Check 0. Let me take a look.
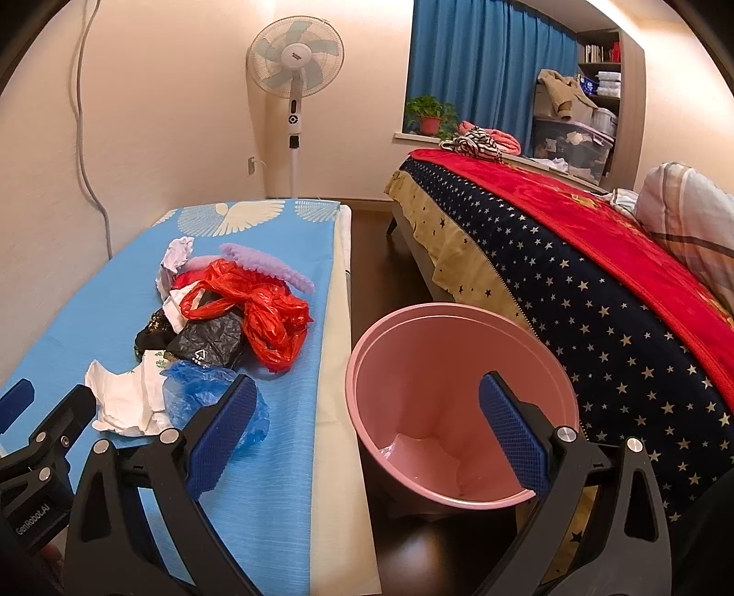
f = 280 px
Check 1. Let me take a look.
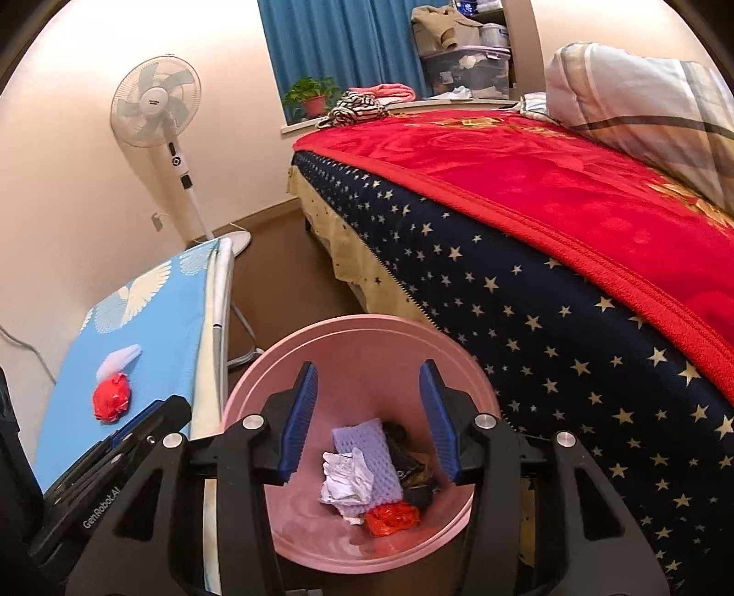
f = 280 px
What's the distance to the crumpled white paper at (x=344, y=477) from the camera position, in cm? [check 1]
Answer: 32.4 centimeters
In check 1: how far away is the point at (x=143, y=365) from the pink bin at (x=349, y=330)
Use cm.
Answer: 30.1 centimeters
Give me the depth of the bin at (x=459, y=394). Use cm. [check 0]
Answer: 39.8 centimeters
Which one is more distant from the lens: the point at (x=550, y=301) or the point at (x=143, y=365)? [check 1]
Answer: the point at (x=143, y=365)
